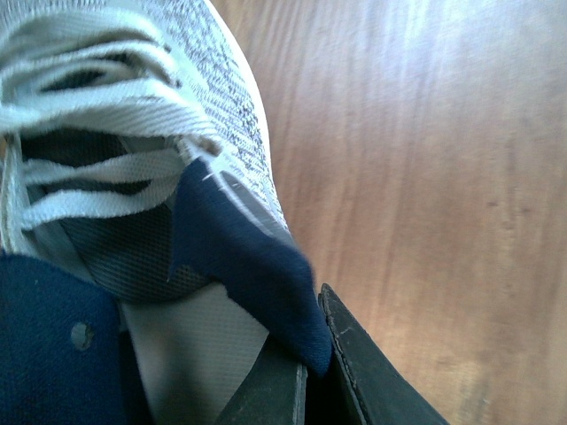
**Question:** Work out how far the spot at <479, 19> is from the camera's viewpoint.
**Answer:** Approximately 22.1 centimetres.

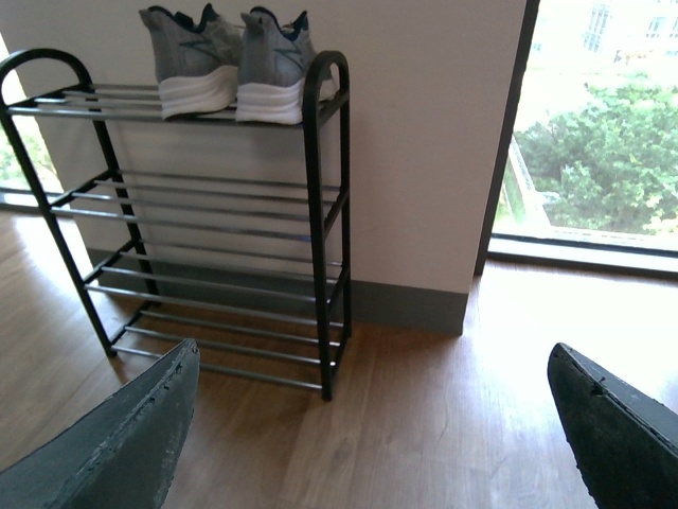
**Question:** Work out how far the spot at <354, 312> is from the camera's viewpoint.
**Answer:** Approximately 94.8 centimetres.

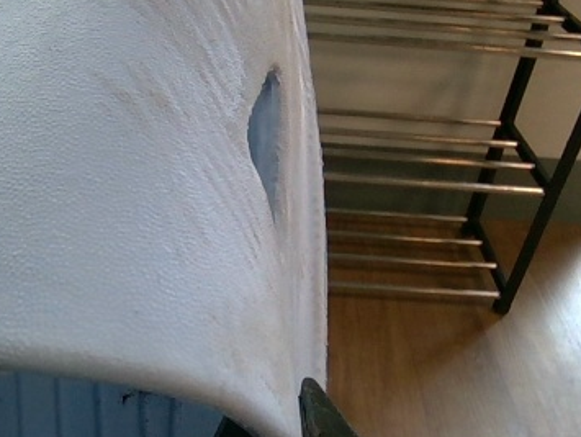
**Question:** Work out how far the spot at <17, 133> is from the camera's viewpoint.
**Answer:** Approximately 7.2 centimetres.

